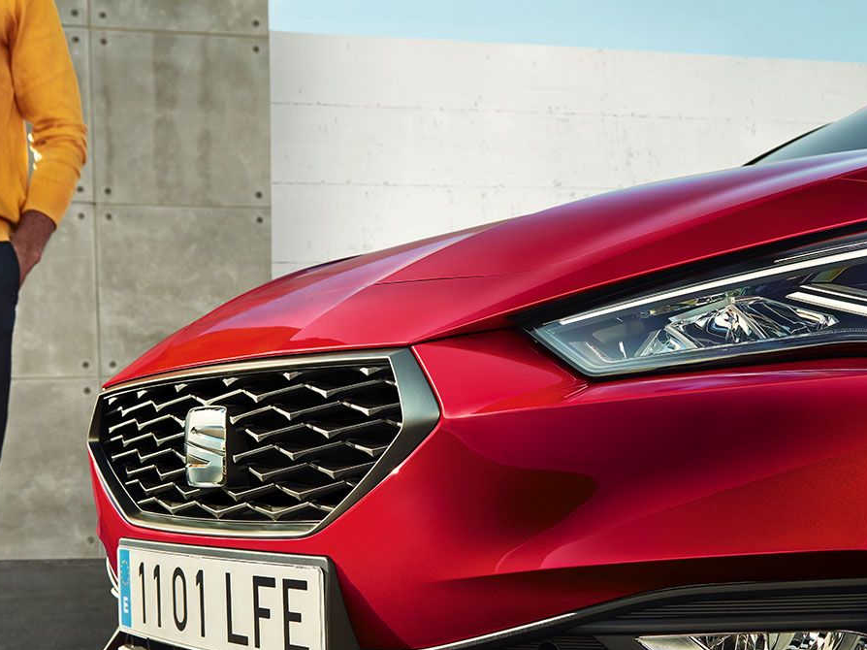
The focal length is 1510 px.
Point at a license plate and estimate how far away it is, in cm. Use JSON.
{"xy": [227, 606], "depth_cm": 199.1}
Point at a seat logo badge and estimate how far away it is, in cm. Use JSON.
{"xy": [206, 446], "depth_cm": 208.5}
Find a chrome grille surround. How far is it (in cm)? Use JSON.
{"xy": [272, 439], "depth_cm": 199.6}
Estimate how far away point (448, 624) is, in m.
1.768
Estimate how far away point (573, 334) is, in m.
1.785
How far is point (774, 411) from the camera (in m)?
1.652
